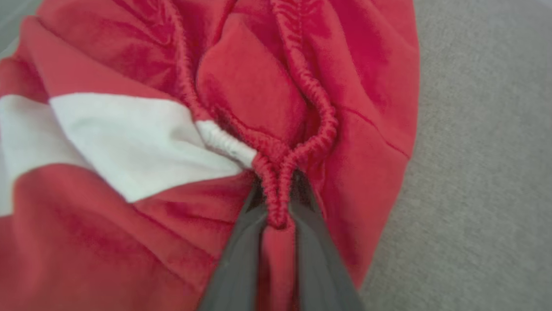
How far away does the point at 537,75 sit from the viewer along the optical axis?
0.11m

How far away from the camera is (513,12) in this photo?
0.390 feet

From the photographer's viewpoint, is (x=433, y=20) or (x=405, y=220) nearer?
(x=405, y=220)

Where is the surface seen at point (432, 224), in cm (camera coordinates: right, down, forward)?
(5.8, 2.6, 8.5)

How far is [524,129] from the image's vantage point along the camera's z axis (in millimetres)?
99

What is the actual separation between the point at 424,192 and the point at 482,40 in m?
0.08

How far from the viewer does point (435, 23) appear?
0.11 m

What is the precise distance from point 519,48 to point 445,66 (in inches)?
1.90

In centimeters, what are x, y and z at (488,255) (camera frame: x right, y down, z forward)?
(8.0, 3.8, 8.4)

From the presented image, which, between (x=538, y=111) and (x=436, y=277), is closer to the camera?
(x=436, y=277)

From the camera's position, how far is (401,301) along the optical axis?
3.07 inches

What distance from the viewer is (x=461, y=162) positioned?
92mm

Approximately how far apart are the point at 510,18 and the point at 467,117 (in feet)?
0.23

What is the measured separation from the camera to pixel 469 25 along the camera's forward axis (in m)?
0.11

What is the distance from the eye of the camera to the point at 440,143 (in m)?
0.09

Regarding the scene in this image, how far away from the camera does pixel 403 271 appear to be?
80 mm

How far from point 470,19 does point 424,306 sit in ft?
0.43

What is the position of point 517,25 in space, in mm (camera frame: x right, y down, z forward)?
(123, -67, 116)
